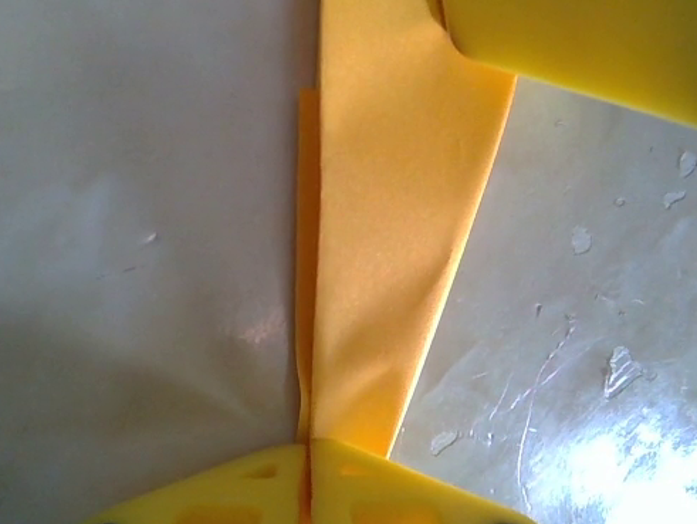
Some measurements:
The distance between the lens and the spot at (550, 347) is 13.0 centimeters.
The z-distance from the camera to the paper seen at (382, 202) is 8.8 centimeters.
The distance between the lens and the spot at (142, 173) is 7.0 centimeters.
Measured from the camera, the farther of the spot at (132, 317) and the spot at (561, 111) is the spot at (561, 111).
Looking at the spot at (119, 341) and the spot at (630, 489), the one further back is the spot at (630, 489).
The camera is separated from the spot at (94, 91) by 6.5 centimeters.
